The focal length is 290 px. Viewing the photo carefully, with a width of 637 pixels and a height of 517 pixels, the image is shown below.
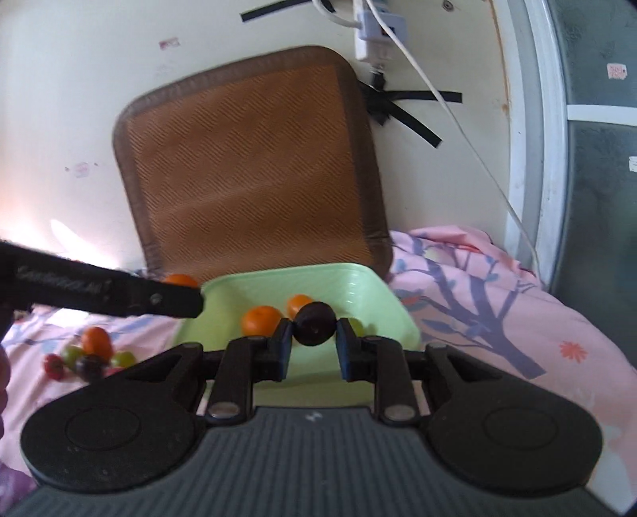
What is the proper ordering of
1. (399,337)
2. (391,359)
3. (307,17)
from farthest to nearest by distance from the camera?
(307,17) > (399,337) > (391,359)

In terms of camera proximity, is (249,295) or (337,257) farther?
(337,257)

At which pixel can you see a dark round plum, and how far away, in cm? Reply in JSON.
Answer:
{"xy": [314, 323], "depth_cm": 13.5}

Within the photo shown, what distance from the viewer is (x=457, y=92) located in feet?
1.27

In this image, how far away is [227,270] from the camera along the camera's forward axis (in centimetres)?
43.1

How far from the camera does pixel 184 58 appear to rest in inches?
13.77

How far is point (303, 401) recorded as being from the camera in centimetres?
17.4

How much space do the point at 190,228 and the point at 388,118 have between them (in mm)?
340

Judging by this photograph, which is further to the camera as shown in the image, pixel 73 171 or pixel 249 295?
pixel 73 171

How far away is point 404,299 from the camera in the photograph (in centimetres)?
33.2

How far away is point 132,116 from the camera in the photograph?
0.36 meters

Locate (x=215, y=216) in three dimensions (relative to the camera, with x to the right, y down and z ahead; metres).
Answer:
(-0.141, -0.056, 0.420)

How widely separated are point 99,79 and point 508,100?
0.71 metres

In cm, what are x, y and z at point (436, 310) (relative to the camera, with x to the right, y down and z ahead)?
(13.7, 6.1, 30.0)

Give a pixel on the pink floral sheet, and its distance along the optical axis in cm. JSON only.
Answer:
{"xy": [497, 318], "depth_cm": 26.8}

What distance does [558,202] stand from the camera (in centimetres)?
32.8

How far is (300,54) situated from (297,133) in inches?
4.72

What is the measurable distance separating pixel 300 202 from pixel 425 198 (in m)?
0.20

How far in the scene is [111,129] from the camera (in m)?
0.38
